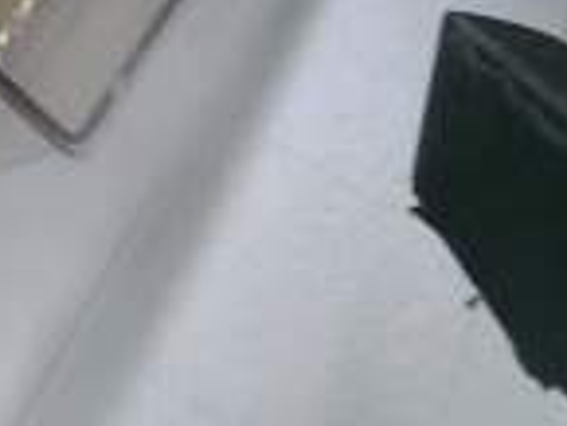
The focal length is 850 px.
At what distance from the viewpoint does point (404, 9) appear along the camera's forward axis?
11.25 inches

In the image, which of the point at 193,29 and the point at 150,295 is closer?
the point at 150,295

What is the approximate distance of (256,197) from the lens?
23.9 cm

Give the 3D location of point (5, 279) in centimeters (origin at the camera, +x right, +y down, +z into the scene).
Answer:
(-6.9, 1.7, 20.6)

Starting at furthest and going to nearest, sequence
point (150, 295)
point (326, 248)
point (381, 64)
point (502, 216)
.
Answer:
point (381, 64) → point (326, 248) → point (150, 295) → point (502, 216)

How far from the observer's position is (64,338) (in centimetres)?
20.5

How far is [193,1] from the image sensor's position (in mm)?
260

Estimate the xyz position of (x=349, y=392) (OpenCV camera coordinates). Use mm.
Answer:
(15, 45, 226)

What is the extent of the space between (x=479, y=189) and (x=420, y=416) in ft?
0.449

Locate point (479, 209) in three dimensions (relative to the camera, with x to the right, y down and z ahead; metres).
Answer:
(0.022, -0.001, 0.105)

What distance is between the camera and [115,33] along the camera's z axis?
0.246 metres

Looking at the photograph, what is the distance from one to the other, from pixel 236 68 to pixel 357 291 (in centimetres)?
7.4

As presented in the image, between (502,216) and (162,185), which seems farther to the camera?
(162,185)

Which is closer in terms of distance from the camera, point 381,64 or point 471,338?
point 471,338

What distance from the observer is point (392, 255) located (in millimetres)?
247

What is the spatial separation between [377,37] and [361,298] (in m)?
0.088

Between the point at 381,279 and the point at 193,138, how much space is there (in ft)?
0.208

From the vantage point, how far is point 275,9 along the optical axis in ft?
0.883

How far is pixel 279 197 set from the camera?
24.2 cm

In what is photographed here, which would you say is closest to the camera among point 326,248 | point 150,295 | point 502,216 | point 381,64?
point 502,216

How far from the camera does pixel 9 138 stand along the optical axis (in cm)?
22.1

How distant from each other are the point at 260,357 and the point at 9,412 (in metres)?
0.064
